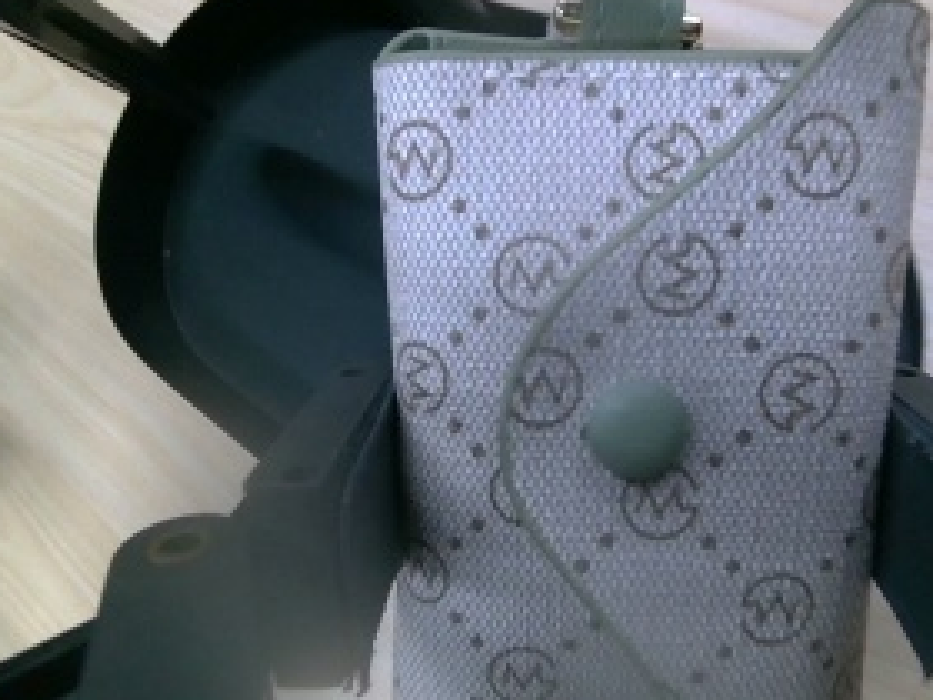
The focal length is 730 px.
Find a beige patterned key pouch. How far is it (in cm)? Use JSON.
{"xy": [648, 191], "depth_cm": 7.0}
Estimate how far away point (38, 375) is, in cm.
31.6
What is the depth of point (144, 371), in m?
0.287
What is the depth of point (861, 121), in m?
0.067
